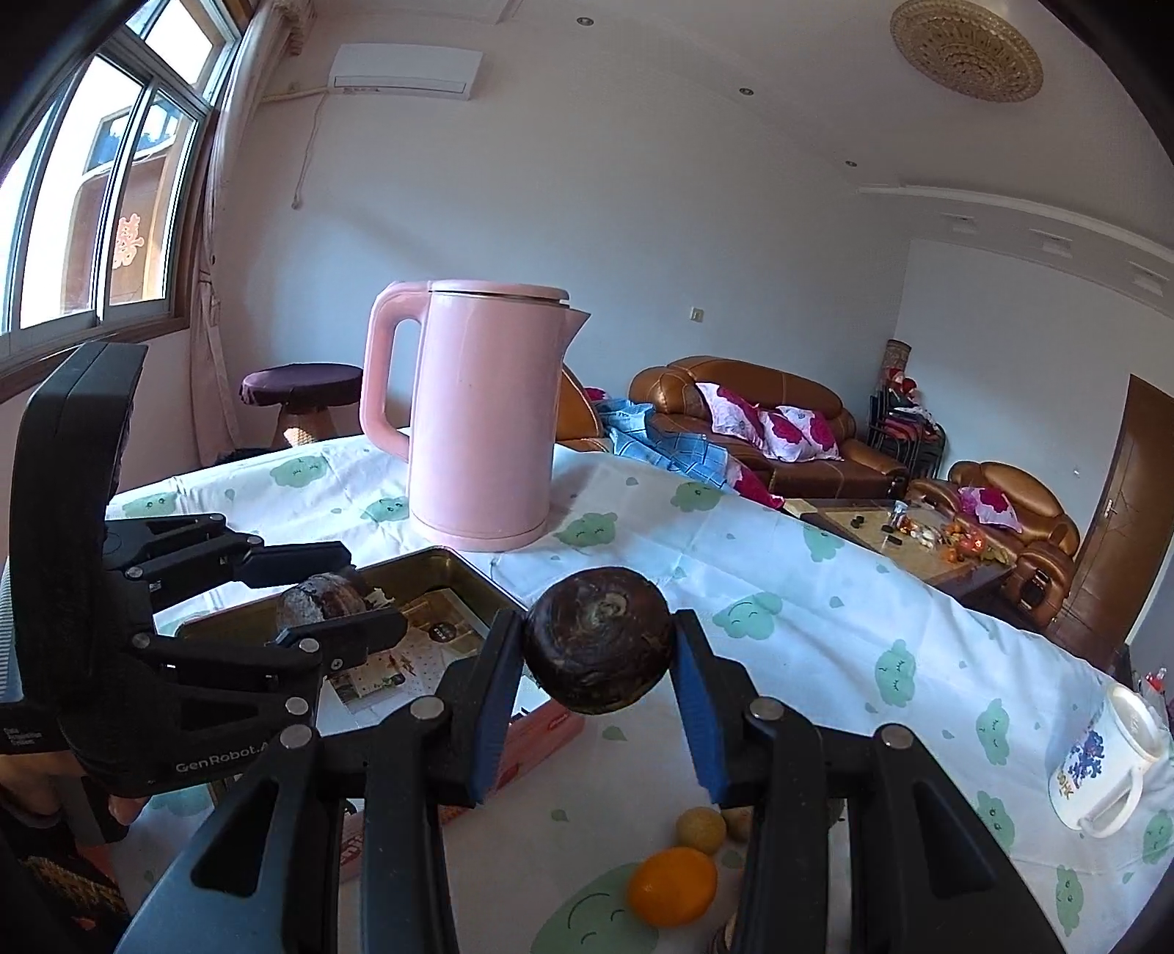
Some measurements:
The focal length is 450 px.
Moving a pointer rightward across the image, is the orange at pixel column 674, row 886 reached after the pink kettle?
yes
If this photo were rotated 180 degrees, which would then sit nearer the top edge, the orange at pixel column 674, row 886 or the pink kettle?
the orange
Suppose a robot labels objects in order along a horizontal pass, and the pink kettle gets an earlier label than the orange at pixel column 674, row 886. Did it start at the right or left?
left
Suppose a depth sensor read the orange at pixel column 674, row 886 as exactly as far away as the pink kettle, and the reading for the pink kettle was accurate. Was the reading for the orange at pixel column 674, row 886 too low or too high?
too high
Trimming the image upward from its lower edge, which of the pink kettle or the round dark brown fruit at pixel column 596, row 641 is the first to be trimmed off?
the round dark brown fruit
